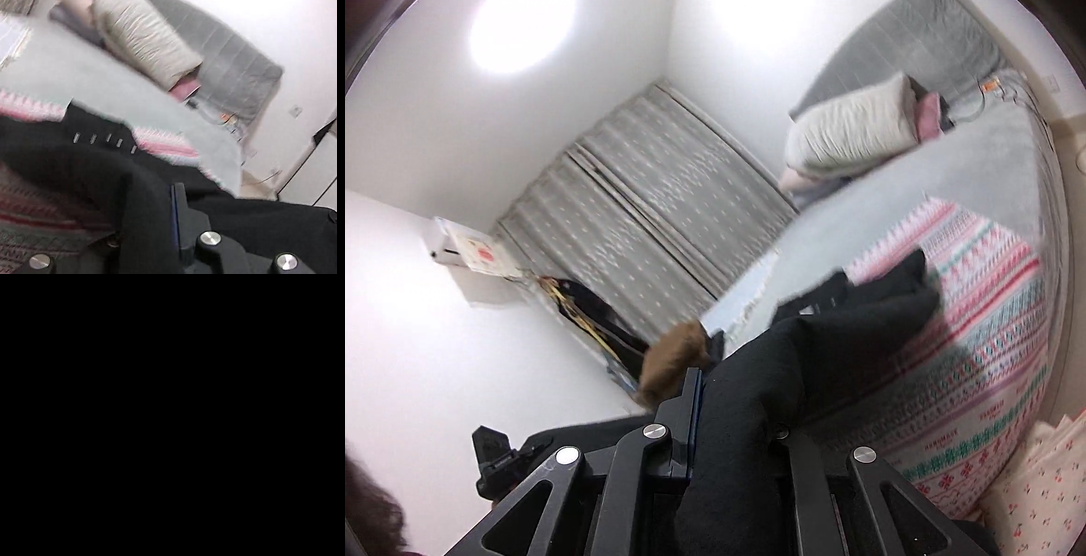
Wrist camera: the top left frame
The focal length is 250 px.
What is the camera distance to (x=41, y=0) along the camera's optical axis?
233.6 centimetres

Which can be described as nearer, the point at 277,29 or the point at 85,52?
the point at 85,52

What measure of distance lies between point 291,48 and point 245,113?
0.775m

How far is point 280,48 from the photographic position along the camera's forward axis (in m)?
1.981

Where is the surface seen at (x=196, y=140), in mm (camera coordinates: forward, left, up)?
(1190, -132, -19)

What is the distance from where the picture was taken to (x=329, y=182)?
60.09 inches

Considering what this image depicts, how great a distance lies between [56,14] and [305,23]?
85.23 inches

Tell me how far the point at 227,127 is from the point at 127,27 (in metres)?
0.999

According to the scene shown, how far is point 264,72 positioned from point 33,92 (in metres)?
1.845

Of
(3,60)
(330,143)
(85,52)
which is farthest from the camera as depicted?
(330,143)

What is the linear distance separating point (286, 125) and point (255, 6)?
111.7 cm

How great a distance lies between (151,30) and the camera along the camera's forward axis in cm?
160.8

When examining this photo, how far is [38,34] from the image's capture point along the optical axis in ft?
4.017

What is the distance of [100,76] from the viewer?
3.934 feet

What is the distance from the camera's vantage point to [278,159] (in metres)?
2.160

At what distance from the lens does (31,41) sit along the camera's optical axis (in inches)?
41.92

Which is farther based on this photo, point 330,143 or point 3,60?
point 330,143

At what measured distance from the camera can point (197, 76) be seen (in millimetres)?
1941

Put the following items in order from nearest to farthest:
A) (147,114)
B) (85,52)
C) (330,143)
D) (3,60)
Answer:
1. (3,60)
2. (147,114)
3. (85,52)
4. (330,143)

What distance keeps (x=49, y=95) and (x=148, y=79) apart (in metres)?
0.992

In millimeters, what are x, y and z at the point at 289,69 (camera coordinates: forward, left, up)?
(1998, -1086, 599)

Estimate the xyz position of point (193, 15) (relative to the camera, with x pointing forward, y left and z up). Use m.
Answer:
(1.970, -0.217, 1.048)

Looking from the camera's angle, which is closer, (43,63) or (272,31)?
(43,63)
